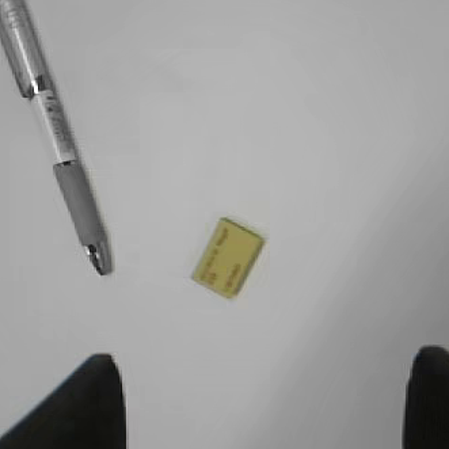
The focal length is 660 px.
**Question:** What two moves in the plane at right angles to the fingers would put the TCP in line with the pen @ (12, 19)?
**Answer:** Left: 10.9 cm; up: 4.8 cm.

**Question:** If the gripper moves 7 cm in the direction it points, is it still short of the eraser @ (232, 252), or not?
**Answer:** Yes.

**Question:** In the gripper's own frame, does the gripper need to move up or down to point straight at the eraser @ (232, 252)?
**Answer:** Down.

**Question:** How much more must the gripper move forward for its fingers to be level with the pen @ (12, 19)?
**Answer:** 22.2 cm.

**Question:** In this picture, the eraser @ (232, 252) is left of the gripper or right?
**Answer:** Left.

